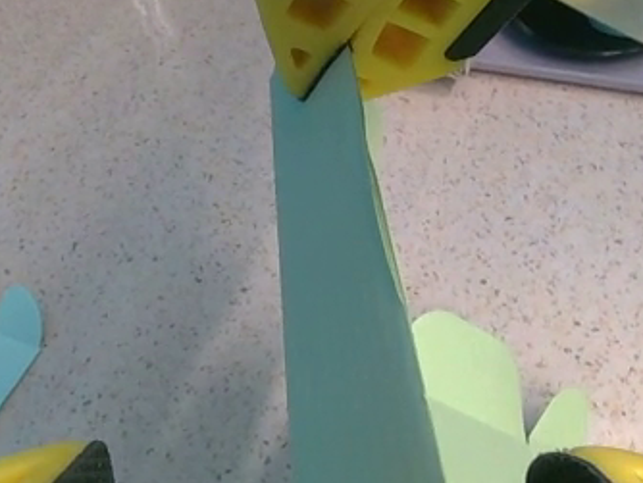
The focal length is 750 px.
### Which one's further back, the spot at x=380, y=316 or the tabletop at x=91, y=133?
the tabletop at x=91, y=133

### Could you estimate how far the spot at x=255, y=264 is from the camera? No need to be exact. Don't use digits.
forty-eight centimetres

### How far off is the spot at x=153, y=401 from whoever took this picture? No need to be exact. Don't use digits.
forty-three centimetres

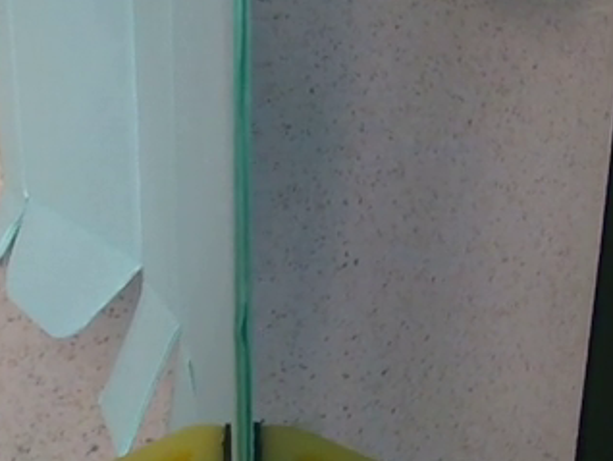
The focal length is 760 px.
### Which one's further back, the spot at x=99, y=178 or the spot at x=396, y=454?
the spot at x=396, y=454

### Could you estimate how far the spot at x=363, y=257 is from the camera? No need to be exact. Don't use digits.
forty-eight centimetres

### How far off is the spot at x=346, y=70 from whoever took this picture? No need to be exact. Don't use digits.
forty-six centimetres

